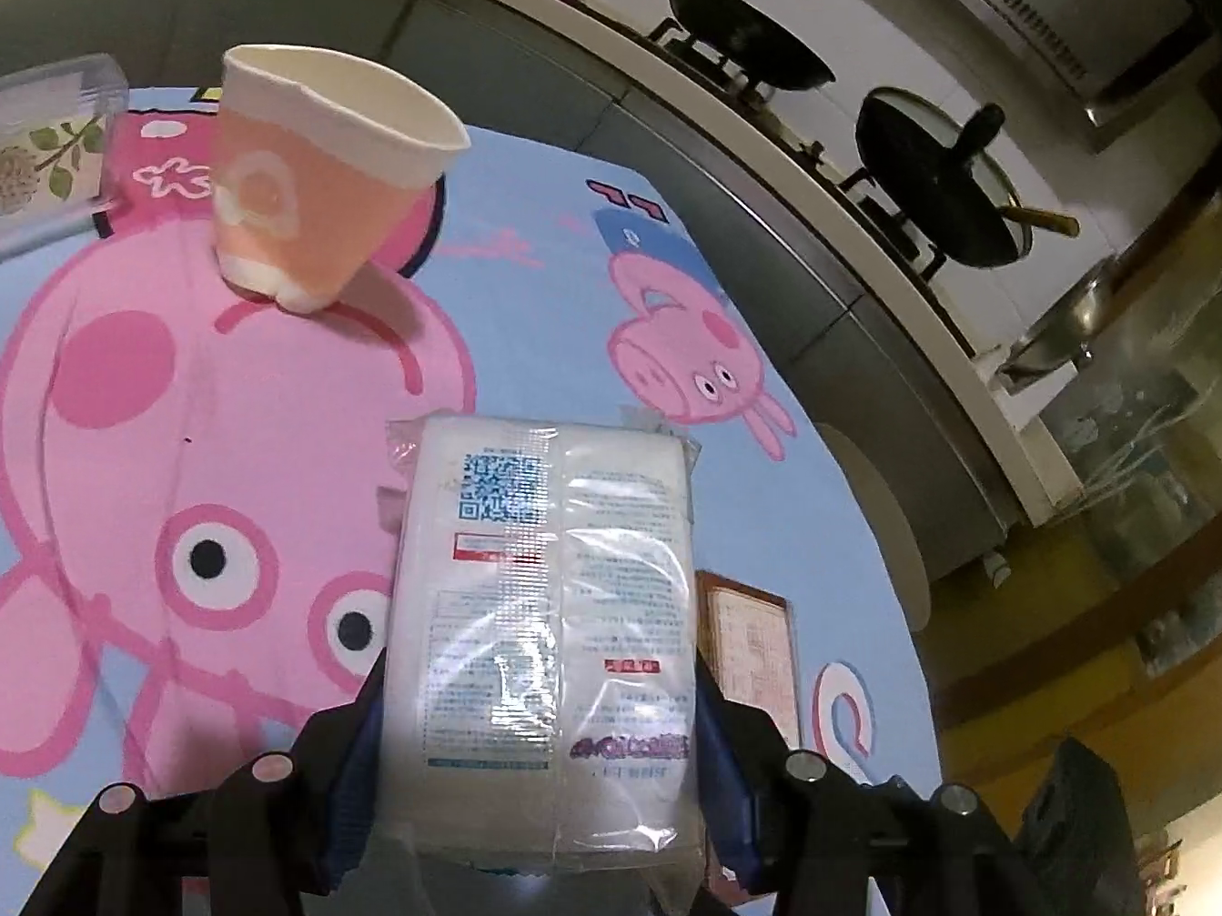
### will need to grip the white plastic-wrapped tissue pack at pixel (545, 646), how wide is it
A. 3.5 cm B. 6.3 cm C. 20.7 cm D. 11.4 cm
B

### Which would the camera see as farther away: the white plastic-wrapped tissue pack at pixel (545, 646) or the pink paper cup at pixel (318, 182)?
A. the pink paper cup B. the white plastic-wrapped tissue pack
A

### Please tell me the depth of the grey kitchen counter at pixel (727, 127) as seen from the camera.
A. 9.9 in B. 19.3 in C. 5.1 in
B

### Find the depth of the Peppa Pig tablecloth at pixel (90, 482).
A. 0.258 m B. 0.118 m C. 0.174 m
B

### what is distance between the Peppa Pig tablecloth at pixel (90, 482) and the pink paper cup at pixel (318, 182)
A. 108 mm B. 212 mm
A

